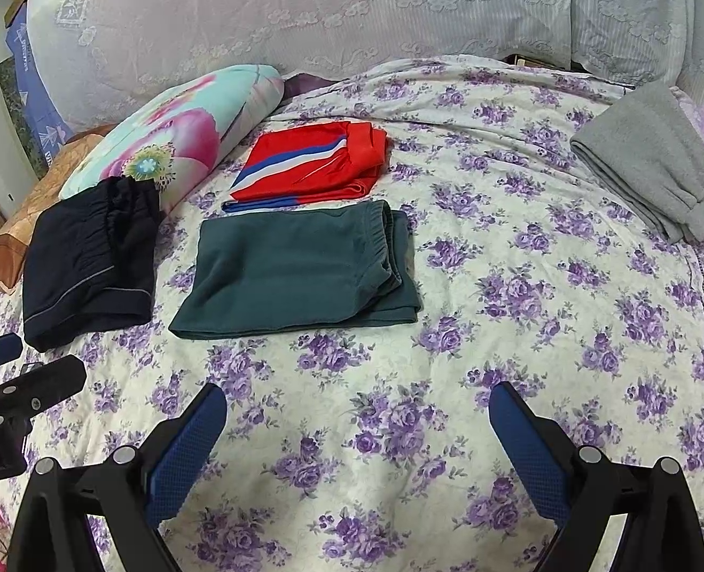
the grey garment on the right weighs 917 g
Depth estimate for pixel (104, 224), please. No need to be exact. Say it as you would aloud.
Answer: thirty-three centimetres
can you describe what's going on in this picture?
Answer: several folded garments in red, dark green, black and grey are spread out on a white sheet with purple flowers. a pillow with a big pink flower sits at the upper left, and pale lacy fabric runs along the back. black gripper fingers with blue pads reach in from the bottom.
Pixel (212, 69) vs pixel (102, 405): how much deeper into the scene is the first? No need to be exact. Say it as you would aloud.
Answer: thirty-four centimetres
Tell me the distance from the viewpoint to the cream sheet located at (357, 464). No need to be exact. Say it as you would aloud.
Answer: twenty-two centimetres
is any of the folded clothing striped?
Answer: yes, the red one is
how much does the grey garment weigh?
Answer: the grey garment weighs 917 g.
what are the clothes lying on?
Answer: they're lying on a whitish sheet with a purple floral print.
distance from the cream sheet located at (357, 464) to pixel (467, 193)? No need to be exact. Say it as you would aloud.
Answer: thirty-five centimetres
